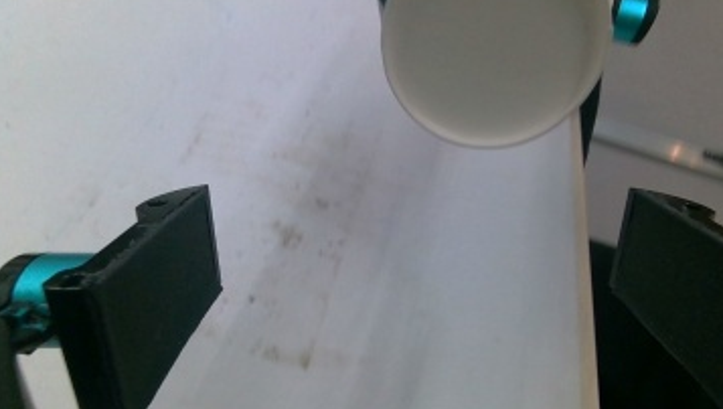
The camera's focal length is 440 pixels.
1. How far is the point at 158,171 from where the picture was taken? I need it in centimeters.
Maybe 28.6 centimeters.
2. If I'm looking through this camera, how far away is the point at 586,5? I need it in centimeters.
Approximately 13.2 centimeters.
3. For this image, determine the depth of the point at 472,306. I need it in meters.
Depth: 0.247 meters.
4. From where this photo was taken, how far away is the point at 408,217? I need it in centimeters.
It's 28.0 centimeters away.
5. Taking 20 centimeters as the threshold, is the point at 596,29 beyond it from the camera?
nope
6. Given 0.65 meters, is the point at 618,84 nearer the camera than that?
nope
